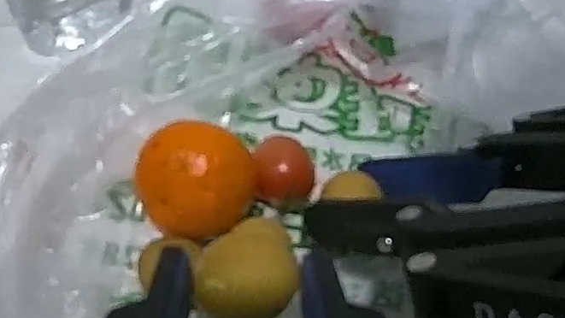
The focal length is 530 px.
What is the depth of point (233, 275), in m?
0.119
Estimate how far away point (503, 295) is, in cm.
9.1
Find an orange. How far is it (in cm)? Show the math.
Position in the image: (195, 174)
Edges: (134, 180), (254, 180)
Apparent span = 254 - 134 = 120 px
True span ≈ 4.2 cm
Distance = focal length · true span / apparent span = 530 · 4.2 / 120 = 18.6 cm
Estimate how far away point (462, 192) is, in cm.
17.4
